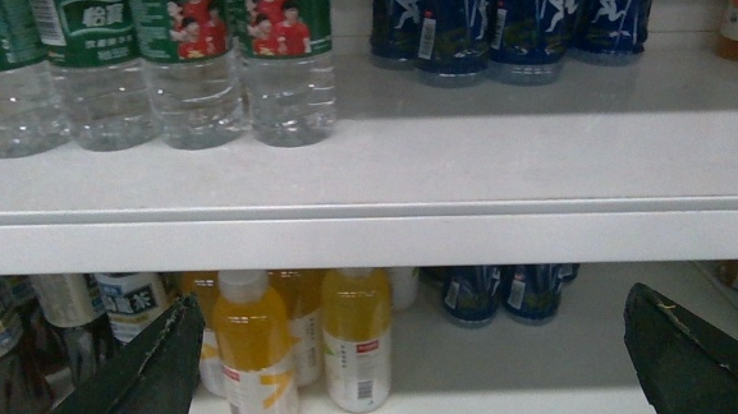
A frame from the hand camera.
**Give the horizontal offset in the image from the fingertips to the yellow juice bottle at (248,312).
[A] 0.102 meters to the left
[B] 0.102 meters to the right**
A

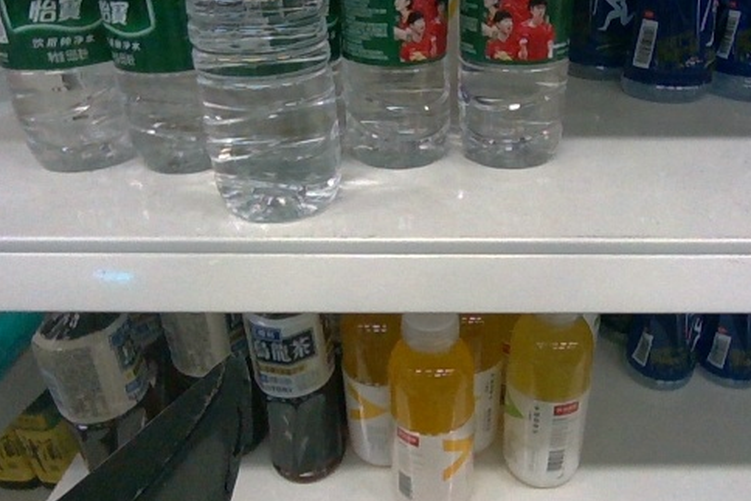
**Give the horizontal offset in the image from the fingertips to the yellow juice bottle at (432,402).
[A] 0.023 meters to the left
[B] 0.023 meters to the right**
A

